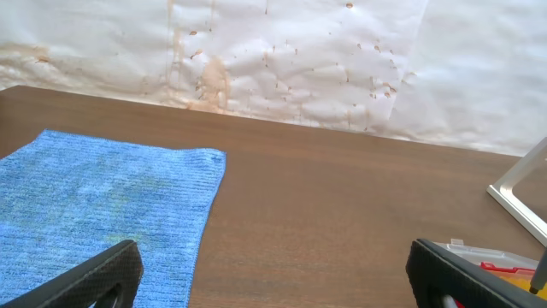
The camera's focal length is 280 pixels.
Input: In order to align with the tip box at x=491, y=262, should the arm translate left or right?
Output: right
Input: How far vertically does the tip box at x=491, y=262 sit from the gripper's forward line, in the gripper's own frame in mm?
Output: down: 190
Input: depth of the tip box at x=491, y=262
I need it in mm. Digits only.
Output: 332
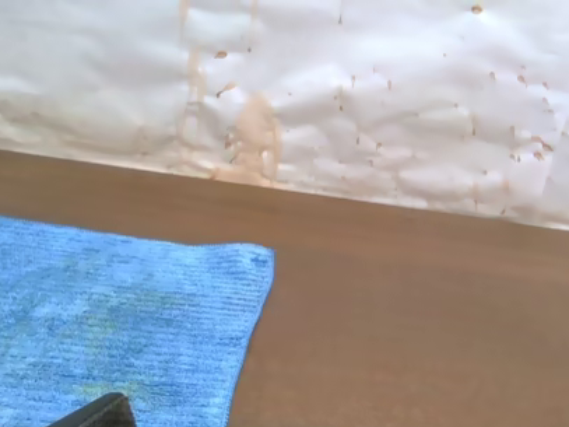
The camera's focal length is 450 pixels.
Input: In order to align with the cloth at x=59, y=336, should the arm translate left or right?
Output: left
Input: depth of the cloth at x=59, y=336
I need it in mm. Digits only.
Output: 325
